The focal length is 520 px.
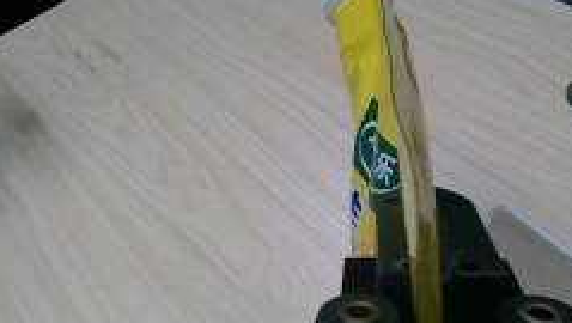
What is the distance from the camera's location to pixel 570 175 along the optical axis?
32.9 centimetres

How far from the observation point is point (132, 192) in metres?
0.430

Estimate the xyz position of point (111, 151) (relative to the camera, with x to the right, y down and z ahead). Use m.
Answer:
(-0.145, -0.007, 0.469)

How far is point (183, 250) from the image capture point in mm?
380

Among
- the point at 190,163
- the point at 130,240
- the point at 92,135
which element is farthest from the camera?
the point at 92,135

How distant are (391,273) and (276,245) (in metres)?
0.286

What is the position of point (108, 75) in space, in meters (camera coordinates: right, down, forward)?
(-0.169, -0.083, 0.544)

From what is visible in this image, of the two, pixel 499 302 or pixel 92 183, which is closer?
pixel 499 302

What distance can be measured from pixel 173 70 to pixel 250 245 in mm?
226

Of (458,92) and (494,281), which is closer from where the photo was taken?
(494,281)

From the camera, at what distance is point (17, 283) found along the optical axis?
40.2 centimetres

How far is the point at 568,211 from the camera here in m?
0.313

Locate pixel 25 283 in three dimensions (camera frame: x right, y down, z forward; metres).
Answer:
(-0.185, 0.089, 0.400)

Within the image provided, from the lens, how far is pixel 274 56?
496mm

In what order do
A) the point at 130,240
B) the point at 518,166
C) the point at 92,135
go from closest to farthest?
the point at 518,166
the point at 130,240
the point at 92,135

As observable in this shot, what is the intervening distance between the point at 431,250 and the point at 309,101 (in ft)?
1.213

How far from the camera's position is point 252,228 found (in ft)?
1.231

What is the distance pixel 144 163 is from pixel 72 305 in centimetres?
12.4

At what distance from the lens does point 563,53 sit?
40.3 centimetres

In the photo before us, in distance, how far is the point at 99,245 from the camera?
0.404m

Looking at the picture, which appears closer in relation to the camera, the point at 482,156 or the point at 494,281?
the point at 494,281

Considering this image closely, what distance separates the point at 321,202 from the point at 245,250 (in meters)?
0.063

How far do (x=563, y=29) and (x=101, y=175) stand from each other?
0.407 metres
